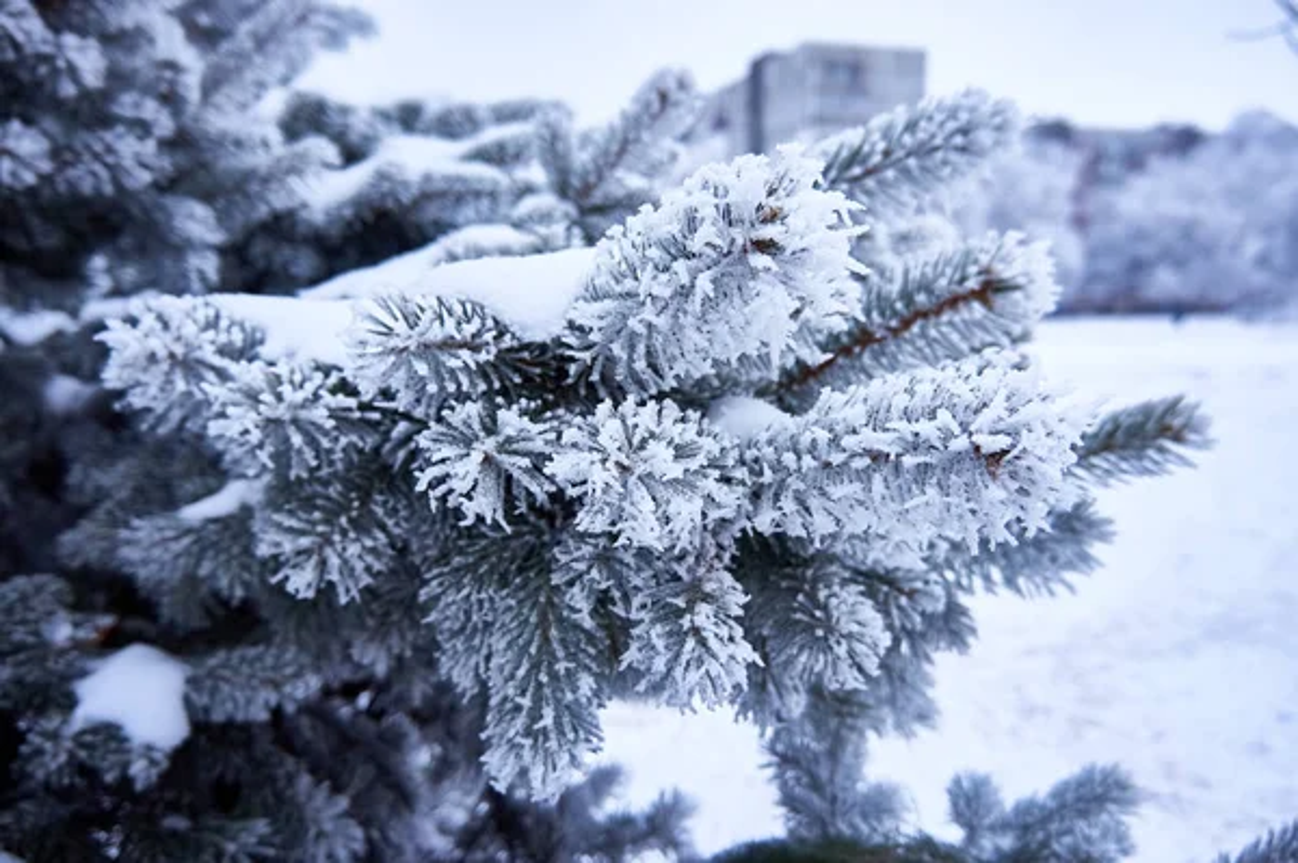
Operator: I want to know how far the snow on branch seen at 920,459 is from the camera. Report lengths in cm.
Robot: approximately 31.7 cm
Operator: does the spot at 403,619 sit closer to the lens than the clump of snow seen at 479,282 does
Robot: no
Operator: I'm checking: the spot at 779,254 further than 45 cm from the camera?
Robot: no
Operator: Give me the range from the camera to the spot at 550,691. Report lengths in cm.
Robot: approximately 38.1 cm
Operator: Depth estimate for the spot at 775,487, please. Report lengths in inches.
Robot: approximately 14.8 in
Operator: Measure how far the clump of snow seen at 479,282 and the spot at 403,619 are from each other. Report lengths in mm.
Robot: approximately 223 mm
